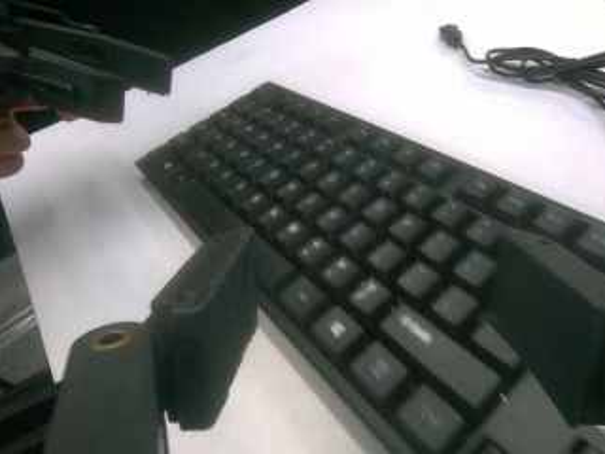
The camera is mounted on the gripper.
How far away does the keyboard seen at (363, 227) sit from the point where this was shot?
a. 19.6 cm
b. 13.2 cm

a.

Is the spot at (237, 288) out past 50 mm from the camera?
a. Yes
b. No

a.

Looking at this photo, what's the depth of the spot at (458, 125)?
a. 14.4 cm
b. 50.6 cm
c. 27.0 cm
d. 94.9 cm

c.

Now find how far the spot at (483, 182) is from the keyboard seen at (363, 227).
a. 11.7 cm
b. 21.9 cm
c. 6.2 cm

c.

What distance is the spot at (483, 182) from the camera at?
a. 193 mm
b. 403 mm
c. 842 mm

a.

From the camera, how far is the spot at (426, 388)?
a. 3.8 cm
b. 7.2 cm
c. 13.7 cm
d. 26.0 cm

c.

